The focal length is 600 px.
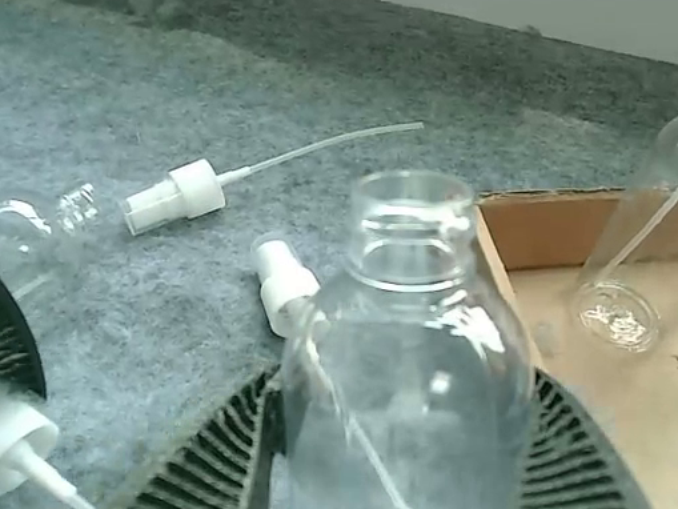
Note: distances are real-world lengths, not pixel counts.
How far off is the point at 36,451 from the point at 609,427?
7.28 inches

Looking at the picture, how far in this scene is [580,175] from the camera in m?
0.311

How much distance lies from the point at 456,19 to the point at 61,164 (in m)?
0.276

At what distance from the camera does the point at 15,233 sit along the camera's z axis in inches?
10.36

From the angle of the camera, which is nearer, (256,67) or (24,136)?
(24,136)

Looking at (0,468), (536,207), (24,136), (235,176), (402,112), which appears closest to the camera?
(0,468)

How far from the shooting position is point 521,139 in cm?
33.0

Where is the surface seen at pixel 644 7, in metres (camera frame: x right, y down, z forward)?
(0.196, -0.159, 0.378)

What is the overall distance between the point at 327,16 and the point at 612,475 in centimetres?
38.0

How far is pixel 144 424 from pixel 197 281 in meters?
0.063

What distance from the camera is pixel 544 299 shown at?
0.249m

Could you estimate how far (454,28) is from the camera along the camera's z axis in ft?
1.346

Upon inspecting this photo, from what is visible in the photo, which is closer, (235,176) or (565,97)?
(235,176)

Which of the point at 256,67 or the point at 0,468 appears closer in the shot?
the point at 0,468

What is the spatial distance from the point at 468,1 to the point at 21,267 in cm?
32.5

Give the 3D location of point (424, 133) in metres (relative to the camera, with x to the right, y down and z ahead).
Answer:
(0.047, -0.066, 0.328)

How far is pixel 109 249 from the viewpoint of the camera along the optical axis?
0.851 feet

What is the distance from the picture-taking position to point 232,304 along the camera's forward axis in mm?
243

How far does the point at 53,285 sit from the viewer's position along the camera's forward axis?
0.806 ft

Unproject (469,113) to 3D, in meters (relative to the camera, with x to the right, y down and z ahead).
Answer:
(0.075, -0.081, 0.343)

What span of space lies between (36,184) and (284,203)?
112 mm

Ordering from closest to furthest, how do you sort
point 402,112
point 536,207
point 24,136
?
point 536,207
point 24,136
point 402,112

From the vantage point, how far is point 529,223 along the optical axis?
0.241 metres
